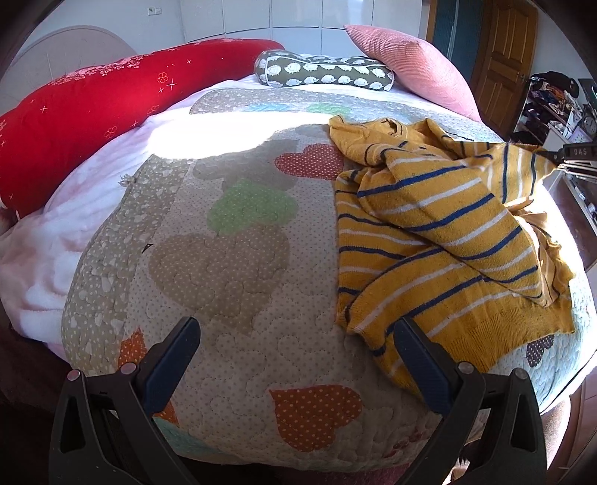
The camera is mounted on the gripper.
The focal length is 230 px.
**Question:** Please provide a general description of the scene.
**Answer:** The photo shows a bed covered with a patchwork quilt, on which a striped knitted garment lies crumpled. Several pillows are arranged around the far edges of the bed, and sunlight falls across part of the quilt. Dark gripper fingers appear in the foreground, and a door and cluttered shelves are visible in the background.

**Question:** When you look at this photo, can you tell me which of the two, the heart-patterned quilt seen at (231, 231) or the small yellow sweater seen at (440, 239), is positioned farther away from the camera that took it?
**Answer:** the heart-patterned quilt

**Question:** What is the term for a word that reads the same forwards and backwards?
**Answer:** A palindrome.

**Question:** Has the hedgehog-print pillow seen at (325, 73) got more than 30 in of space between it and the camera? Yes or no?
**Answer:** no

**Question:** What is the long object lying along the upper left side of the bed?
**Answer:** It is a long, padded bolster pillow with a printed pattern.

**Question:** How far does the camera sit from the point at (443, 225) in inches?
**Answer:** 6.1 in

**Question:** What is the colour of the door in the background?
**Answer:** The door is brown.

